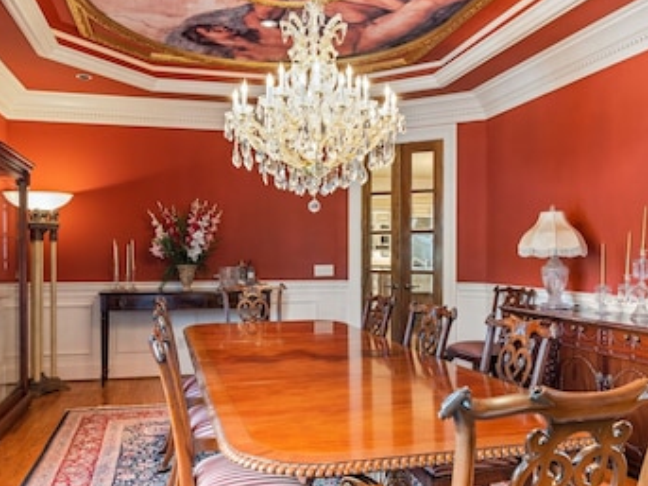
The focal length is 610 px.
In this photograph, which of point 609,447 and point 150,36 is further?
point 150,36

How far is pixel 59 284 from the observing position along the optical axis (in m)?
5.89

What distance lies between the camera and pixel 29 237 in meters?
4.97

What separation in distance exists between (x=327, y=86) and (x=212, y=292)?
3.04 metres

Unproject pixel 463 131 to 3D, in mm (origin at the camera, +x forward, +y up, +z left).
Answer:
(6113, 1108, -1389)

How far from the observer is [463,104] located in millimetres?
6051

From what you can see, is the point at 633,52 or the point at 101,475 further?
the point at 633,52

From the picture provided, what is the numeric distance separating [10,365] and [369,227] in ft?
11.9

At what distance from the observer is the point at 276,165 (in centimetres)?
383

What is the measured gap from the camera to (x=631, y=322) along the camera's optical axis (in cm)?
346

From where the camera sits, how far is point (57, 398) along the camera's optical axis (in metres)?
5.17

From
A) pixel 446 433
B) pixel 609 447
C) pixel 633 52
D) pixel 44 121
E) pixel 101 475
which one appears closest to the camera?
pixel 609 447

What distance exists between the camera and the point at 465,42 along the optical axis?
16.1ft

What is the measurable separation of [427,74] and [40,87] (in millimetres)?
3567

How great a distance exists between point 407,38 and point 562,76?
1246mm

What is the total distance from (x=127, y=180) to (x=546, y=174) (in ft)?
12.9

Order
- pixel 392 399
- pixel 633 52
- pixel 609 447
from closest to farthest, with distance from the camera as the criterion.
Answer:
pixel 609 447
pixel 392 399
pixel 633 52

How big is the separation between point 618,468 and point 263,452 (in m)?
0.79

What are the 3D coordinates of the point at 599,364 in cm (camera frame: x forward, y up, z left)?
(357, -71, -161)

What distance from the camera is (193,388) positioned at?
11.7 feet

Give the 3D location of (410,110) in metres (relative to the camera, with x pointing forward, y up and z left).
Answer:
(6.31, 1.36, -0.89)

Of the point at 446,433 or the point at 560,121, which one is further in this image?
the point at 560,121

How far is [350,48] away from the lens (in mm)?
5247
